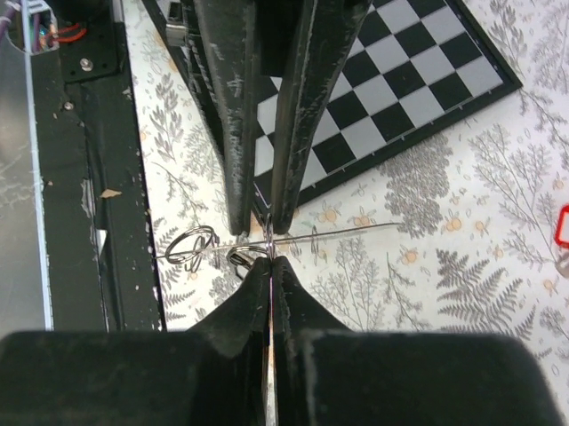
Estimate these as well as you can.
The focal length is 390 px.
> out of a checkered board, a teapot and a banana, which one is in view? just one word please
board
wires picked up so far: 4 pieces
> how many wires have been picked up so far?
4 pieces
> Please compute the straight-line distance between the point near x=93, y=195 and the surface at x=502, y=229. Measure in millimetres.
451 millimetres
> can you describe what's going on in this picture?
a dark two-fingered gripper is reaching down over a table covered in a leafy, flowery print, with a thin piece of bent wire at its fingertips. a black and white checkered board sits behind it, and there's some dark hardware with cables off to the left.
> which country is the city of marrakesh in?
marrakesh is in morocco.
> From where this photo was taken, how far away is the point near x=93, y=195? Measure in millimetres.
434 millimetres
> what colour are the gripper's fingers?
black or dark grey
